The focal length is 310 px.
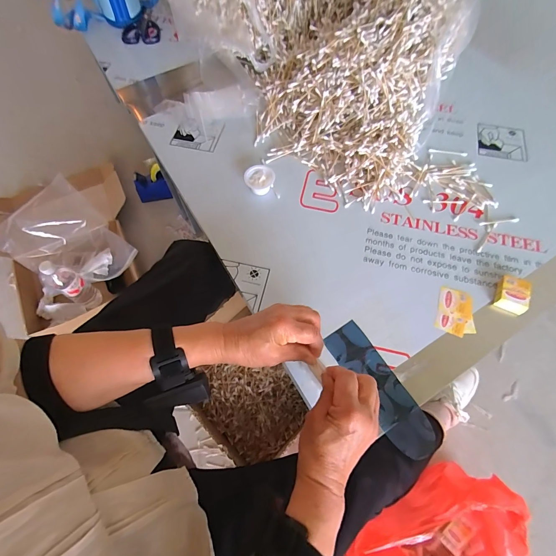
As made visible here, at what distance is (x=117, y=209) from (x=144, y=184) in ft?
0.418

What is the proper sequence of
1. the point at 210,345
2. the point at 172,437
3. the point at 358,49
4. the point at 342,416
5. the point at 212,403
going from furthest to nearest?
the point at 212,403, the point at 358,49, the point at 172,437, the point at 210,345, the point at 342,416

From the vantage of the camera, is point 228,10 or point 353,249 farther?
point 228,10

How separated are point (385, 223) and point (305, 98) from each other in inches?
10.94

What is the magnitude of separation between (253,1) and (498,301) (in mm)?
690

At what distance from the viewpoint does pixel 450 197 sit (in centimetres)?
57.0

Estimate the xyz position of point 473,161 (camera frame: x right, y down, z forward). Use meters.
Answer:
(0.378, -0.226, 0.602)

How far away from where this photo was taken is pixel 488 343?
46.2 centimetres

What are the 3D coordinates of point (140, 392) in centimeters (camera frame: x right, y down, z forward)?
(-15.1, 12.5, 34.1)

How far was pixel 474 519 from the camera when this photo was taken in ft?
2.200

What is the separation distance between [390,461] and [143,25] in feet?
3.648

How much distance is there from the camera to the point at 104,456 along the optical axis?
0.282 m

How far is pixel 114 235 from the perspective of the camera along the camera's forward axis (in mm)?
962

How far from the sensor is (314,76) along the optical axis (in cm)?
56.0

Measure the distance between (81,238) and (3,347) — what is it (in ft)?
2.837

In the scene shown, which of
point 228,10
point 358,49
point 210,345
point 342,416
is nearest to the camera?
point 342,416

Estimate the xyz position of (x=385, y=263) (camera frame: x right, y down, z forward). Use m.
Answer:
(0.179, -0.024, 0.518)

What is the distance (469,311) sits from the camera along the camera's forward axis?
478 millimetres

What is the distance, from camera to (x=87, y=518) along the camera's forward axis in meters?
0.199

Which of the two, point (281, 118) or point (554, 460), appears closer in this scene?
point (281, 118)

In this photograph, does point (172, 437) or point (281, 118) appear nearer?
point (172, 437)

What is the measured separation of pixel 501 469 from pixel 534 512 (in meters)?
0.104

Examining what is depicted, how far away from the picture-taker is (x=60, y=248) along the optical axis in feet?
3.192
